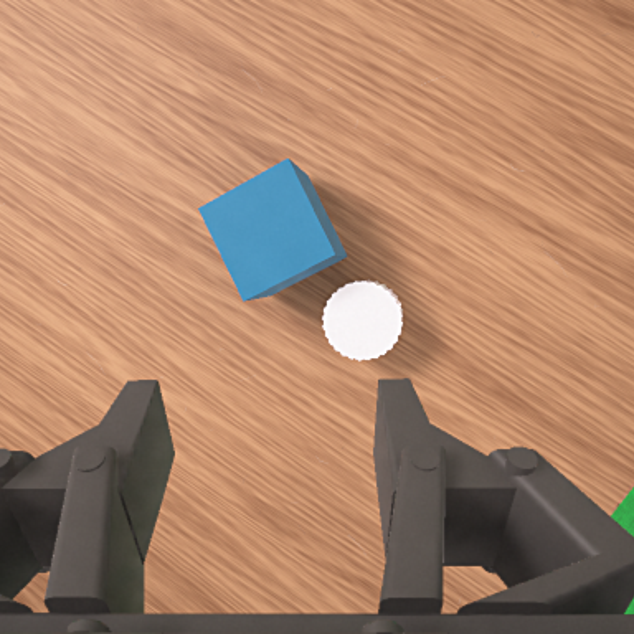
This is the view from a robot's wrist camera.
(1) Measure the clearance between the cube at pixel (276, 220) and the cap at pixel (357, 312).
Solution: around 1.4 centimetres
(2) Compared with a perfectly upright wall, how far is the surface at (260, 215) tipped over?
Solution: around 90°
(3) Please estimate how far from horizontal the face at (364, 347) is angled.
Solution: around 0°
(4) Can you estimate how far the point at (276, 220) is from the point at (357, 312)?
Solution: around 6.4 centimetres
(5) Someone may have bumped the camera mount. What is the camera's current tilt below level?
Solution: around 79°
